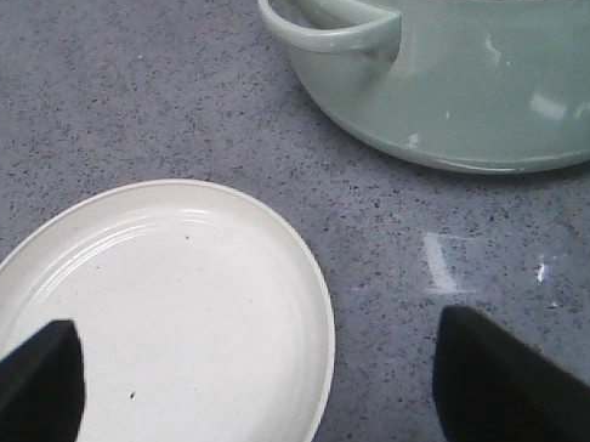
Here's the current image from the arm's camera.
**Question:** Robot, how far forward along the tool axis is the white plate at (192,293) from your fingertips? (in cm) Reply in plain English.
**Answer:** Roughly 18.7 cm ahead of the tips.

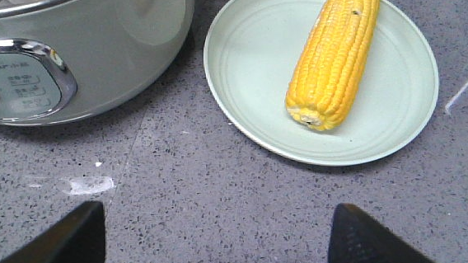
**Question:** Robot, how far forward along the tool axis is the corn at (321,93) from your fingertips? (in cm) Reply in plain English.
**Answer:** Roughly 19.2 cm ahead of the tips.

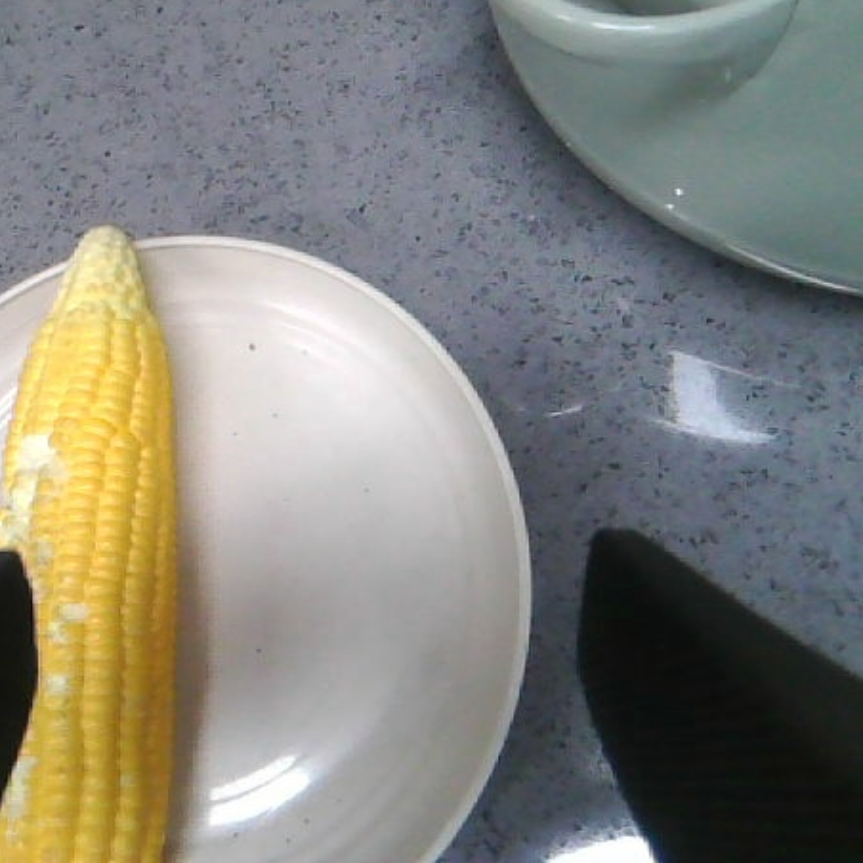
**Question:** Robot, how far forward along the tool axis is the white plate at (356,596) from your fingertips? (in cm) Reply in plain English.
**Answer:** Roughly 11.9 cm ahead of the tips.

